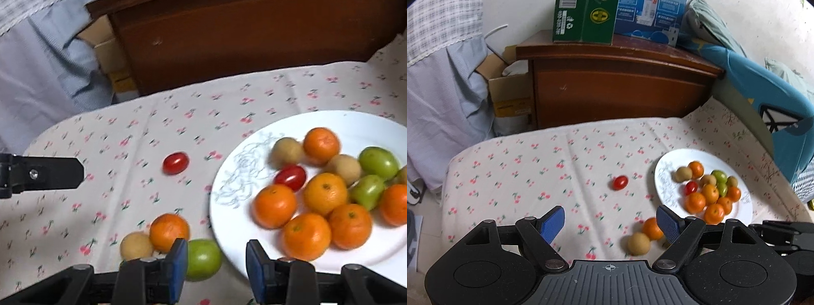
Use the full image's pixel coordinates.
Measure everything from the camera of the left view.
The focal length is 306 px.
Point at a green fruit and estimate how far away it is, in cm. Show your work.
Location: (204, 260)
Edge pixels: (204, 238), (204, 280)
Size in the image = 280 − 238 = 42 px
Physical size ≈ 3.0 cm
Distance from the camera = focal length × physical size / size in the image = 306 × 3.0 / 42 = 21.9 cm
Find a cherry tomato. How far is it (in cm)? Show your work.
Location: (176, 162)
Edge pixels: (162, 170), (188, 157)
Size in the image = √((188 − 162)² + (170 − 157)²) = 29 px
Physical size ≈ 2.9 cm
Distance from the camera = focal length × physical size / size in the image = 306 × 2.9 / 29 = 30.6 cm
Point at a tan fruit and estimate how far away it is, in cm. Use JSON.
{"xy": [136, 246], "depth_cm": 22.7}
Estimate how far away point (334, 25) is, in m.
0.357
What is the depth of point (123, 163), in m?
0.341
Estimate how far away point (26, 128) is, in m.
0.638
